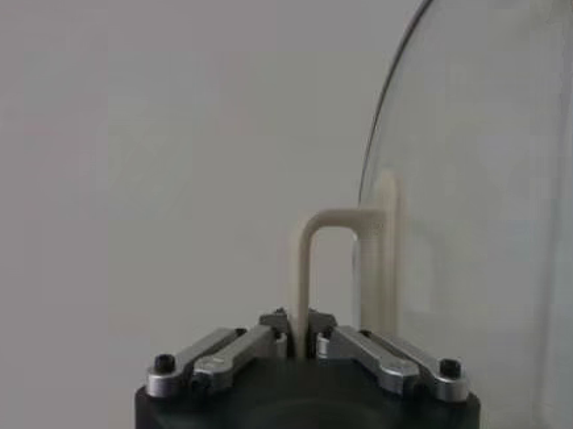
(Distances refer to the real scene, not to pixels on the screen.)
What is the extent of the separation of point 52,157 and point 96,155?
0.066m

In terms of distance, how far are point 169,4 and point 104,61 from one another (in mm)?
119

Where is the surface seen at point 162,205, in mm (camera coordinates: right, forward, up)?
(-175, 607, 12)

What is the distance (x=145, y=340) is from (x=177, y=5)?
1.545 ft

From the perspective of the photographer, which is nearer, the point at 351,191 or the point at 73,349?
the point at 351,191

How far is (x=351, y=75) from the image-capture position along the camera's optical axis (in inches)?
22.36

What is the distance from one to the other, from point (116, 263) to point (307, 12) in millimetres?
434

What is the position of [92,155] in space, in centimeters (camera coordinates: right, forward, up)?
(-27.1, 59.9, 8.2)

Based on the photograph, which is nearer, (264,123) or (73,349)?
(264,123)

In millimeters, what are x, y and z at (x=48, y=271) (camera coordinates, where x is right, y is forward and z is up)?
(-345, 616, -83)

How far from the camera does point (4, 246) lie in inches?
24.62

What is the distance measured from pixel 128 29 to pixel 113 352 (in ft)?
1.509

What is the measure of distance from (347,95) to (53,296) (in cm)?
50.3

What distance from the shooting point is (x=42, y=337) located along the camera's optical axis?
0.626 m

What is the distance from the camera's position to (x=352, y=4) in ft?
1.835

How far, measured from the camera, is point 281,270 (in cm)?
59.6

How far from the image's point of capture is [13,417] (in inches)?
25.22

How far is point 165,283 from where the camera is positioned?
0.615 meters

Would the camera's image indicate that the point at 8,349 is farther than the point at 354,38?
Yes

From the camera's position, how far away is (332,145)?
1.894 feet

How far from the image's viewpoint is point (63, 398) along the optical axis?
635 millimetres
